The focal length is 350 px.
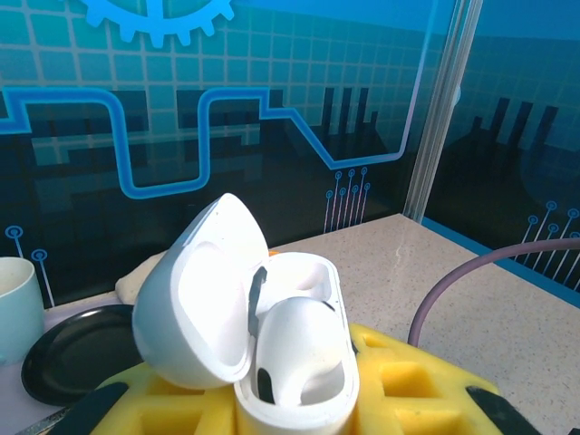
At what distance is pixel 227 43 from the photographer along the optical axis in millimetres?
491

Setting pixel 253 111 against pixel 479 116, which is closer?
pixel 253 111

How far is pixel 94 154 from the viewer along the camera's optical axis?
0.452 meters

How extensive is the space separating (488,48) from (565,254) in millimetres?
424

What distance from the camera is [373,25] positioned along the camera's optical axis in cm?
61.9

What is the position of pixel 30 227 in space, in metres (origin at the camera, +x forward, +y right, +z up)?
(0.444, -0.330, -0.013)

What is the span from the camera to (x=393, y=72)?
69.2 centimetres

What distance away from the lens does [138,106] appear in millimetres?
460

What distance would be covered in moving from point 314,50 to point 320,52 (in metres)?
0.014

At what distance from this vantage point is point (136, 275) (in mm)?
506

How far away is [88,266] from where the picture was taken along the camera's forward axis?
506mm

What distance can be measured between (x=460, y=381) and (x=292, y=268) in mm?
49

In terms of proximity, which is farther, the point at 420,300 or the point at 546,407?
the point at 420,300

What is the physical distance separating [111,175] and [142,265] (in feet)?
0.447

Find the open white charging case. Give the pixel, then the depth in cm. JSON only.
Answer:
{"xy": [204, 300], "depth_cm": 5.9}

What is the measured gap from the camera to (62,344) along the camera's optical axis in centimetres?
41.4

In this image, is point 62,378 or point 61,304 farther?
point 61,304

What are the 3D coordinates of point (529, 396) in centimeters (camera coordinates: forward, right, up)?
(42.8, 29.4, -22.0)
